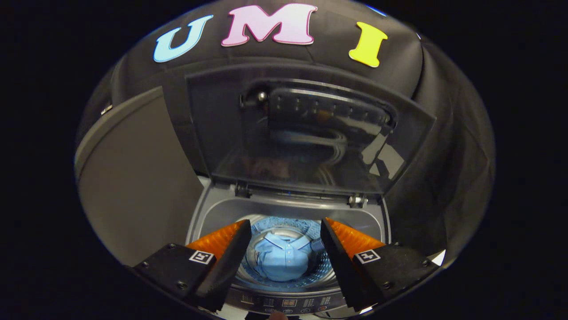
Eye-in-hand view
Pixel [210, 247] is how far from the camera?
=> 8.4 cm.
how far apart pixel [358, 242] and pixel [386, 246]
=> 2.7 cm.
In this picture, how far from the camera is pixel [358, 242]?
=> 9.3 cm.
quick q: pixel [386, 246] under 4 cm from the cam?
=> No.
